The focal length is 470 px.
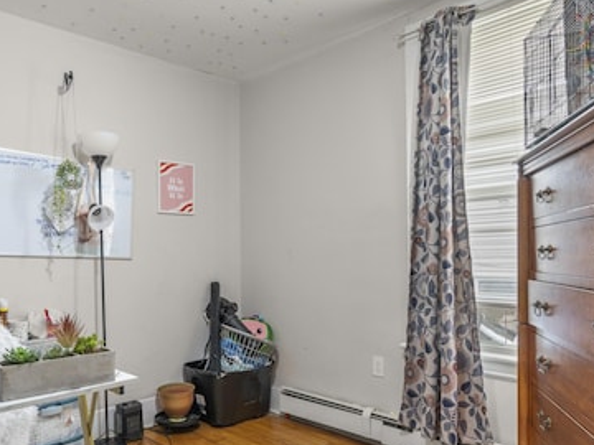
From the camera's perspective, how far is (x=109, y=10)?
250cm

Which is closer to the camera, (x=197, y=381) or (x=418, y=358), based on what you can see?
(x=418, y=358)

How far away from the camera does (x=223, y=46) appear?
10.2 feet

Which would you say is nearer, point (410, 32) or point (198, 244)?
point (410, 32)

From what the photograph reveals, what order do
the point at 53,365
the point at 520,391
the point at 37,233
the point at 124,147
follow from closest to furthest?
the point at 53,365 < the point at 520,391 < the point at 37,233 < the point at 124,147

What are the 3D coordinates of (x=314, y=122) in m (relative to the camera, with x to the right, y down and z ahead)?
(0.08, -0.65, 3.26)

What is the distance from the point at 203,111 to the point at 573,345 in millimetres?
2694

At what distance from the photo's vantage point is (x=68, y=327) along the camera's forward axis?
1.33 metres

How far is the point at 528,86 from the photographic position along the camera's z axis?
2331 mm

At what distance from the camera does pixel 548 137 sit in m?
1.73

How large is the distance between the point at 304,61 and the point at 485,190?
1477 mm

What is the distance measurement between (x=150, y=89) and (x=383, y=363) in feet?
7.45

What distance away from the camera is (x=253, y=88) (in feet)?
12.0

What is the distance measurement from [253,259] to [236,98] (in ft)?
4.14

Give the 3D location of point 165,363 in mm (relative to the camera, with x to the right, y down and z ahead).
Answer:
(-900, 964, 3072)

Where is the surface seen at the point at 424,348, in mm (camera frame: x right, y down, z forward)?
(623, 648, 2542)

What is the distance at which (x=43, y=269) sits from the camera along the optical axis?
247cm

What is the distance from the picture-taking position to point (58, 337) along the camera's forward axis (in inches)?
51.6

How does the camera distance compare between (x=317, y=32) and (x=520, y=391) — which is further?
(x=317, y=32)

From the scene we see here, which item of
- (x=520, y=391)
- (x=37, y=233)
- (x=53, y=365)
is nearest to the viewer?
(x=53, y=365)

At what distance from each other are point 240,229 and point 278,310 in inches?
27.8

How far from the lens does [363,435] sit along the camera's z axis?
112 inches

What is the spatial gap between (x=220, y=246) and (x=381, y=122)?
4.65ft
